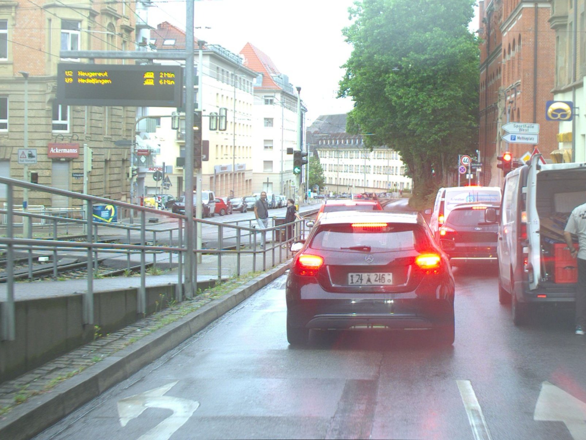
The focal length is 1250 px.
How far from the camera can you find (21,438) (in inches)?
304

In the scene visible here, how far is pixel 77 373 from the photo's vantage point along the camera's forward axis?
10.4m

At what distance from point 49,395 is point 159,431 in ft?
3.31

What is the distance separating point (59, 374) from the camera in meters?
10.4

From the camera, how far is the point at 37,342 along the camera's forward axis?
32.3ft

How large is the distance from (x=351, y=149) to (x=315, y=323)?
1.76 meters

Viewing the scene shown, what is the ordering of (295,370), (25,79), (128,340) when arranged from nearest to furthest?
(295,370) < (128,340) < (25,79)

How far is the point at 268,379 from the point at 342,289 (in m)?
1.45

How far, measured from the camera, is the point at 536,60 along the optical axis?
68.2m

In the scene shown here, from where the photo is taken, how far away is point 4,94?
2569 inches

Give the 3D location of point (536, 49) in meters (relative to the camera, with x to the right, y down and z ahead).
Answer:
(13.26, -9.24, 68.21)

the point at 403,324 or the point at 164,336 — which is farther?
the point at 164,336

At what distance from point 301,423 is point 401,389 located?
1.69 metres

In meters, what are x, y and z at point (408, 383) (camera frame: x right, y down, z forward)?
(1.14, 1.61, 12.39)

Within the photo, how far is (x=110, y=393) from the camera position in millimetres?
10037

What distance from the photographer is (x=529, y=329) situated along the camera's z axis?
591 inches

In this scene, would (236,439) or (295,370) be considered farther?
(295,370)

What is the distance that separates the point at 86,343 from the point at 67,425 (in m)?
2.61

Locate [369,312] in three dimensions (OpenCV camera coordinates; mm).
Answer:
(758, 909, 12455)

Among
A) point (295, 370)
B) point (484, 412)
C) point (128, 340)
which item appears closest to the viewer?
point (484, 412)

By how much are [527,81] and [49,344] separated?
205 feet

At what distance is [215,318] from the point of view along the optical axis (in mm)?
15501
